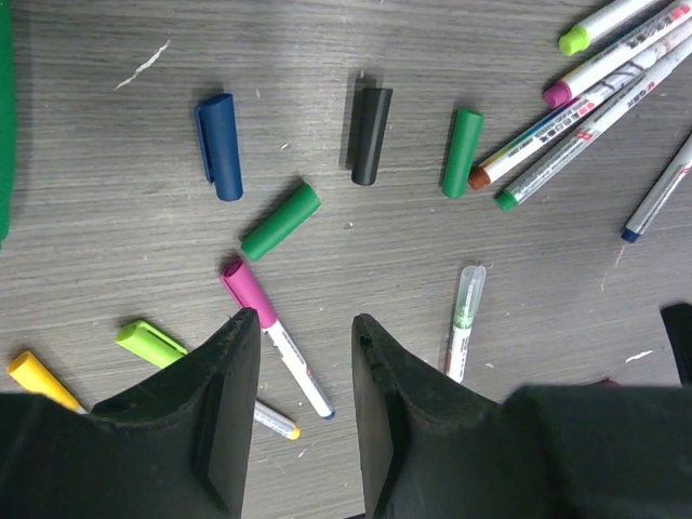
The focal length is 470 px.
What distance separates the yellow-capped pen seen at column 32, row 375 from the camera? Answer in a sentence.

I'd say 21.2 centimeters.

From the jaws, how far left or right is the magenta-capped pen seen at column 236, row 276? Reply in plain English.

For the magenta-capped pen seen at column 236, row 276: 3.2 centimeters left.

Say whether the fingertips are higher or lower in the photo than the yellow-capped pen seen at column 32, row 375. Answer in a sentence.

In the photo, the fingertips appear higher than the yellow-capped pen seen at column 32, row 375.

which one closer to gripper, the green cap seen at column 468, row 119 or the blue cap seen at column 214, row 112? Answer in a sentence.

It would be the blue cap.

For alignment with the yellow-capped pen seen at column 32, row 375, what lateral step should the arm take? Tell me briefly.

12.5 centimeters left, more or less.

